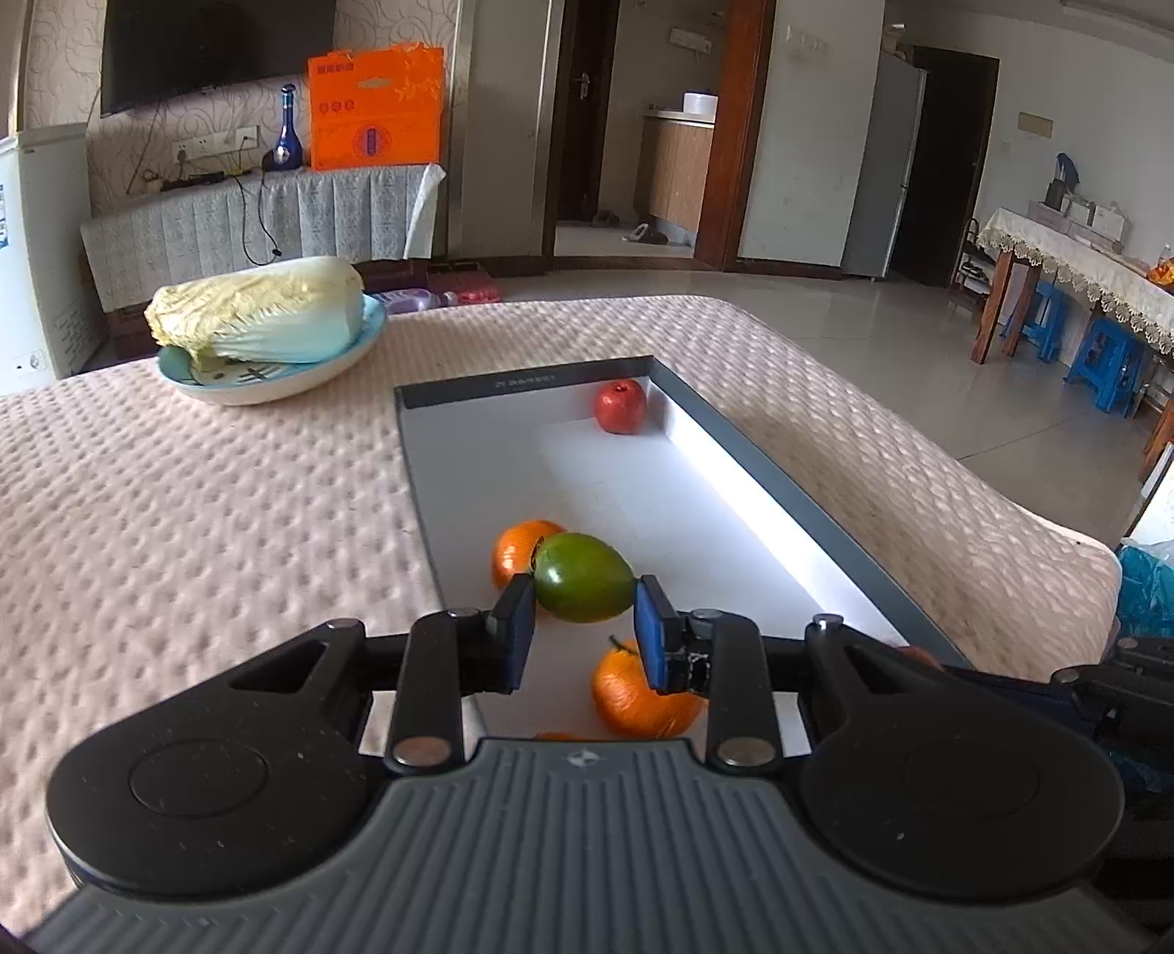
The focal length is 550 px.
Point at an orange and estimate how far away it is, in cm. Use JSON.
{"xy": [515, 548], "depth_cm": 21.5}
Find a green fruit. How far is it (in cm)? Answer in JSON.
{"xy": [585, 581], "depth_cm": 14.6}
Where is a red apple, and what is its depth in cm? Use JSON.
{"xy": [621, 402], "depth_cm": 33.7}
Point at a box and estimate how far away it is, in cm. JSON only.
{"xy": [376, 104], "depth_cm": 126.1}
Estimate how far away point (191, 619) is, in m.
0.200
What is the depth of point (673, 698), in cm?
17.1
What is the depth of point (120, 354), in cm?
131.7
